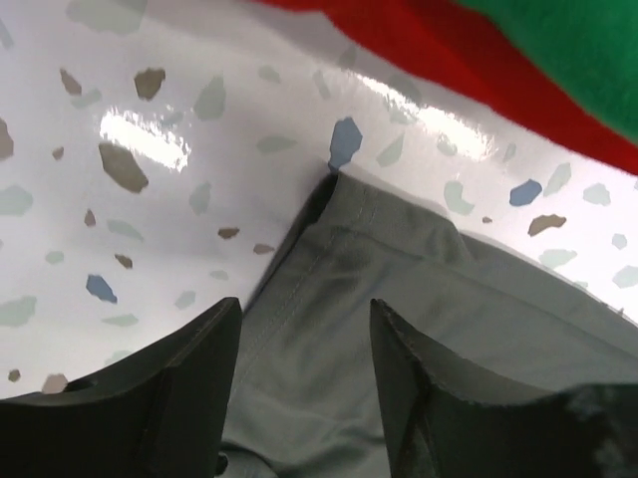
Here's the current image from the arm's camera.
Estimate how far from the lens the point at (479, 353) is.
Roughly 217 millimetres.

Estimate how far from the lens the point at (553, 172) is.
Roughly 175 millimetres.

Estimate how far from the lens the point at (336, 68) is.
Roughly 142 millimetres.

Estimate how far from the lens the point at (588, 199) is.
Roughly 184 millimetres.

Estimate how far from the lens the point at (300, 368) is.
Roughly 201 millimetres.

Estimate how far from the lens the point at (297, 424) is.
Roughly 218 millimetres.

